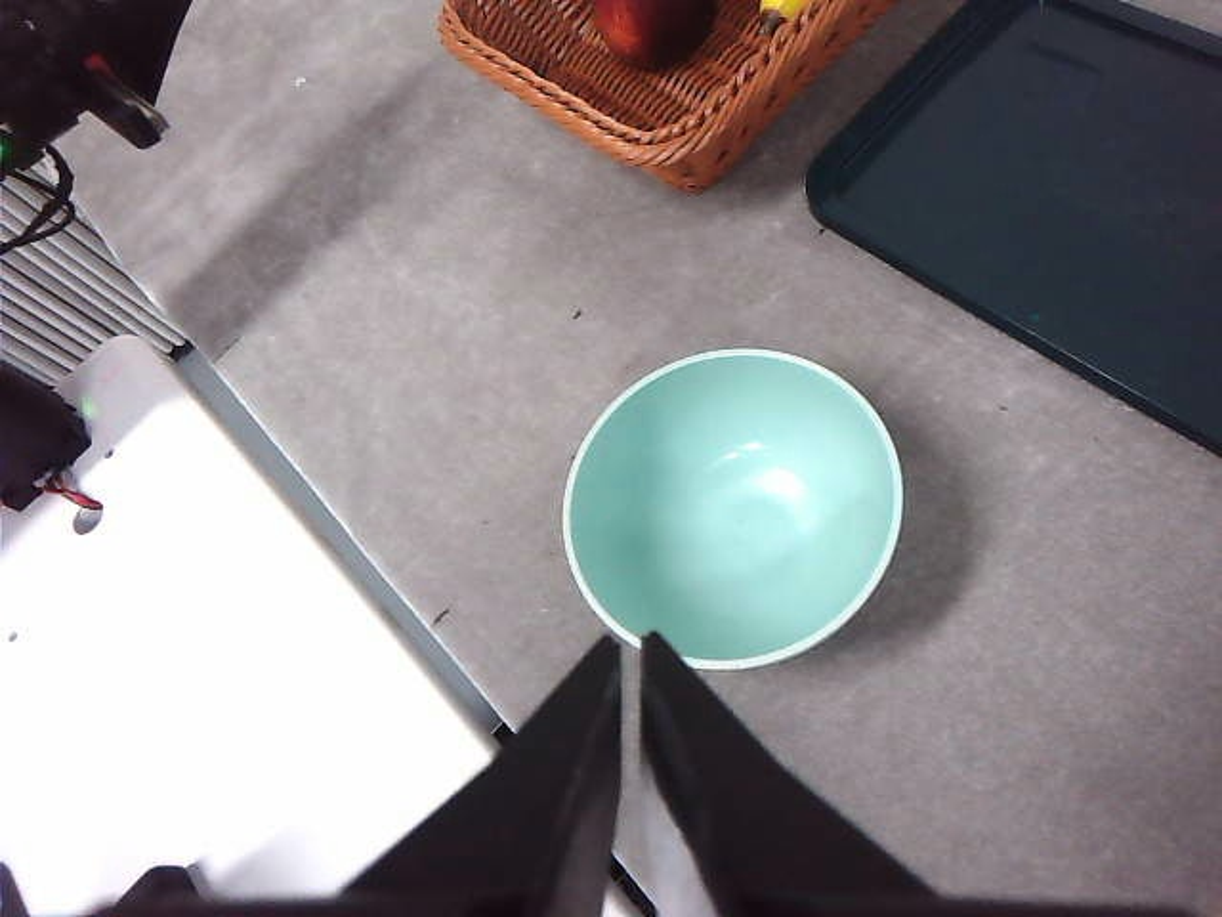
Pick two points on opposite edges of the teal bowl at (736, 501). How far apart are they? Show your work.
Physical size ~ 12.3 cm
Opposite edges: (564, 510), (902, 510)
Size in the image = 902 - 564 = 338 px
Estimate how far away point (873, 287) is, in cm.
37.9
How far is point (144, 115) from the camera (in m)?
0.407
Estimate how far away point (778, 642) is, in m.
0.302
